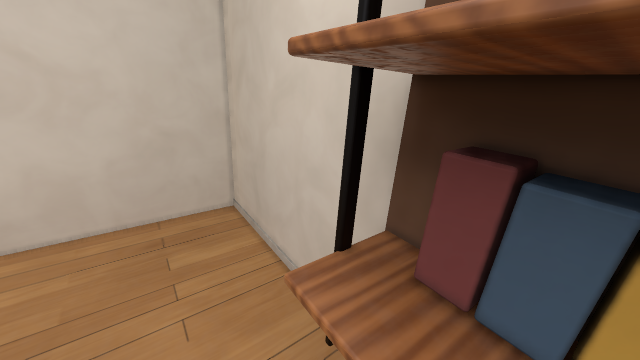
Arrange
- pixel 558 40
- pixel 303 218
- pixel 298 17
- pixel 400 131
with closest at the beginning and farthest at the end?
1. pixel 558 40
2. pixel 400 131
3. pixel 298 17
4. pixel 303 218

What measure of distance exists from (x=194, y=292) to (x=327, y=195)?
35.20 inches

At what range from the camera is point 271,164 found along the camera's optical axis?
1.522 m

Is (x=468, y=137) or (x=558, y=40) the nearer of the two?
(x=558, y=40)

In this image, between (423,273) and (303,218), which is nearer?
(423,273)

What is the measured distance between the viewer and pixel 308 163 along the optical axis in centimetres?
119.2

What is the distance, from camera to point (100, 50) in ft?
4.765

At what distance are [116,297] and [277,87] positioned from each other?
1.346 meters

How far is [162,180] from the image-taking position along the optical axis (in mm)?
1859

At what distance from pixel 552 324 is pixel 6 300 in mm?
2072

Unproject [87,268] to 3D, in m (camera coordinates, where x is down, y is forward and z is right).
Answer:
(0.507, 1.423, -1.332)

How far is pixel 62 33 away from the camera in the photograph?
1.346 metres

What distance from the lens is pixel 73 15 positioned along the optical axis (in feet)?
4.428

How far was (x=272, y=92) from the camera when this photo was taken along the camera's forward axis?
1.366 m

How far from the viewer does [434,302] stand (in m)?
0.541

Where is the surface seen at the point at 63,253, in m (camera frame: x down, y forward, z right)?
(0.452, 1.528, -1.577)

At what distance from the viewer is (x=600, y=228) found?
0.340 m

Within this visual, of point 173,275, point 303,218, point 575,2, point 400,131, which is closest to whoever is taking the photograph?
point 575,2

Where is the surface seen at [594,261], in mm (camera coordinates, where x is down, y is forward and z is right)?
(115, 350, 386)

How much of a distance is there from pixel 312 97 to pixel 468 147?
0.709 meters

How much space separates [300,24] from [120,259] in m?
1.672

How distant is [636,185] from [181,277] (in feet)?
5.643

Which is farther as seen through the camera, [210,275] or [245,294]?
[210,275]
